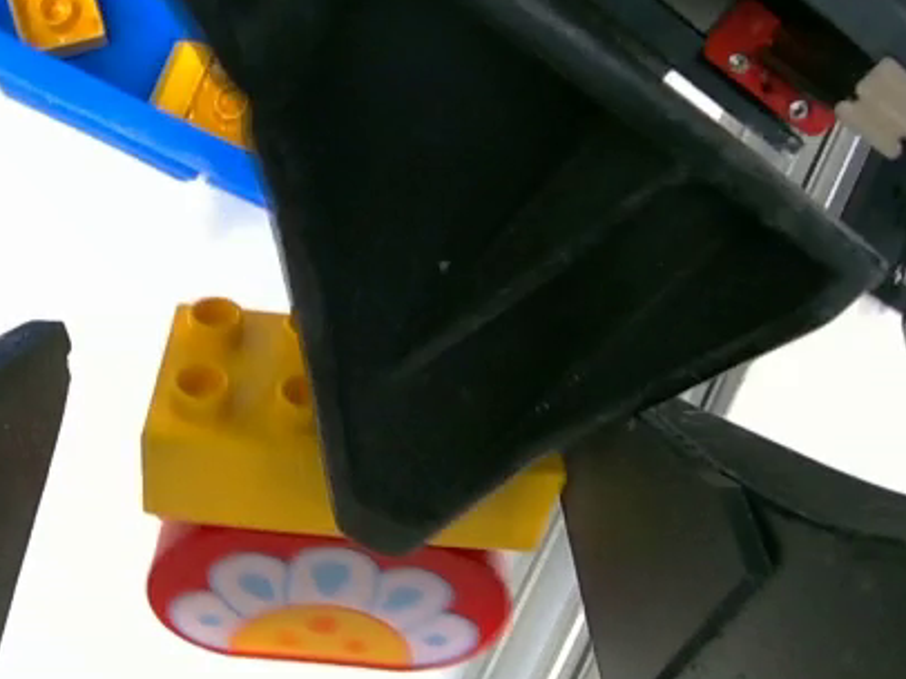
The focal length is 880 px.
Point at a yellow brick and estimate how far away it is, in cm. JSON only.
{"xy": [54, 3], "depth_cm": 34.5}
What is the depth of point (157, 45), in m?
0.366
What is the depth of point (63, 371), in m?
0.152
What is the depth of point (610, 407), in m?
0.101
